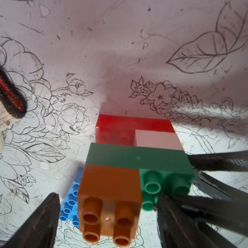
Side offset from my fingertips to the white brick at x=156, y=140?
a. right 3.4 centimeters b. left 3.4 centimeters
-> a
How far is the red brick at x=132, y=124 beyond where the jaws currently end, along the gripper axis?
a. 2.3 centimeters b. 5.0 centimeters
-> b
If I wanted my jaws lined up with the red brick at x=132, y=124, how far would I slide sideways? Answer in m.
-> Right 0.019 meters.
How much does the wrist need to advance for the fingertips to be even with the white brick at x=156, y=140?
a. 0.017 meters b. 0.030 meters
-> b
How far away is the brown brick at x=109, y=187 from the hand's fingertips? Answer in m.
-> 0.023 meters.
